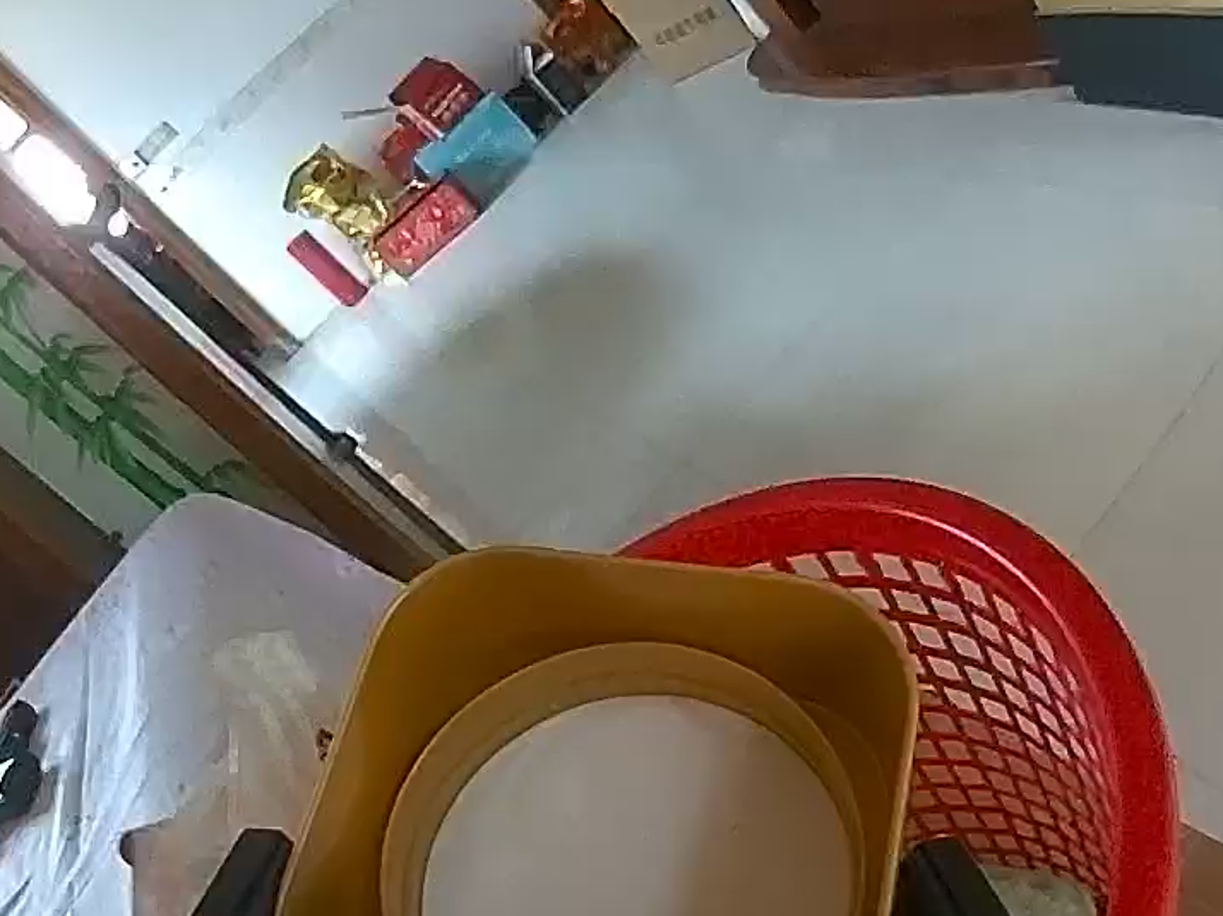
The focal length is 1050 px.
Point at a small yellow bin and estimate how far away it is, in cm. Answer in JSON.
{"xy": [487, 613], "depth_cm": 12.8}
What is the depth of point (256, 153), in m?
4.071
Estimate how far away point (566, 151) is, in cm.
367.8
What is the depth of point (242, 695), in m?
0.505
